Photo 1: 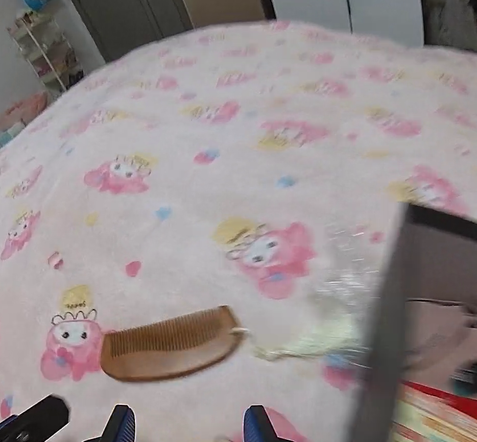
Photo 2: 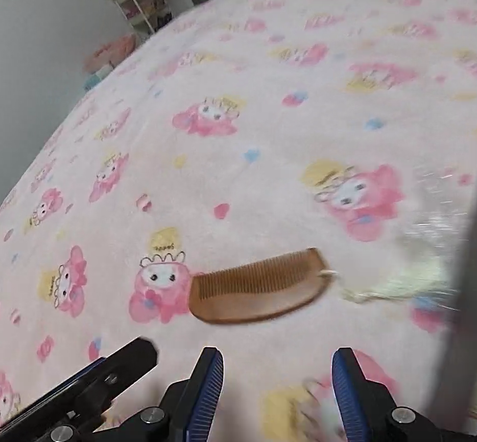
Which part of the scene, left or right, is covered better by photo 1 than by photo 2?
right
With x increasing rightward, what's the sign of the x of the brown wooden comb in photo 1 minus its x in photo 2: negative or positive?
negative
